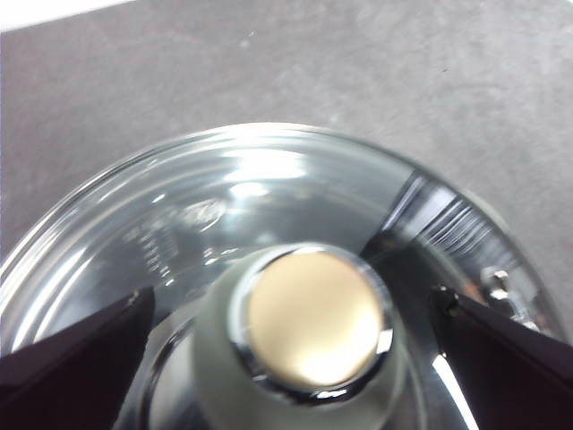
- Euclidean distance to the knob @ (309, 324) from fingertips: 1.8 centimeters.
